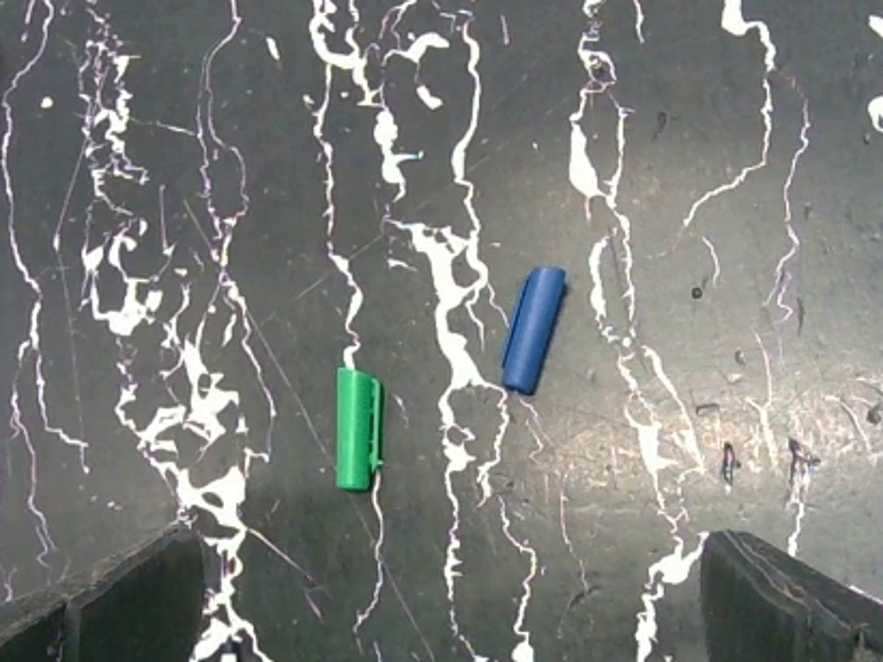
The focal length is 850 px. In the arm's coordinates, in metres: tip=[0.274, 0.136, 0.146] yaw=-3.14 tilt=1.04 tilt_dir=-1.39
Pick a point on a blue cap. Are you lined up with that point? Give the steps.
Blue cap: pixel (544, 286)
Where the gripper would land if lowered vertically: (572, 554)
Error right in the image ≈ -0.006 m
Error up in the image ≈ 0.087 m
Image right, in the arm's axes = (cos(yaw), sin(yaw)) = (cos(-3.14), sin(-3.14)) = (-1.000, -0.002)
Image up, in the arm's axes = (-sin(yaw), cos(yaw)) = (0.002, -1.000)
Move = error right × image right + error up × image up = -0.006 × (-1.000, -0.002) + 0.087 × (0.002, -1.000) = (0.006, -0.087) m
New position = tip + move = (0.274, 0.136) + (0.006, -0.087) = (0.280, 0.049) m
Distance to move = √(0.006² + (-0.087)²) = 0.087 m
Lined up (within 0.02 m)? 0.087 ≥ 0.02, so no
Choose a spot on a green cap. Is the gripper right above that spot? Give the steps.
Green cap: pixel (357, 390)
Where the gripper would land if lowered vertically: (572, 554)
Error right in the image ≈ -0.071 m
Error up in the image ≈ 0.055 m
Image right, in the arm's axes = (cos(yaw), sin(yaw)) = (cos(-3.14), sin(-3.14)) = (-1.000, -0.002)
Image up, in the arm's axes = (-sin(yaw), cos(yaw)) = (0.002, -1.000)
Move = error right × image right + error up × image up = -0.071 × (-1.000, -0.002) + 0.055 × (0.002, -1.000) = (0.071, -0.055) m
New position = tip + move = (0.274, 0.136) + (0.071, -0.055) = (0.345, 0.081) m
Distance to move = √(0.071² + (-0.055)²) = 0.090 m
Lined up (within 0.02 m)? 0.090 ≥ 0.02, so no
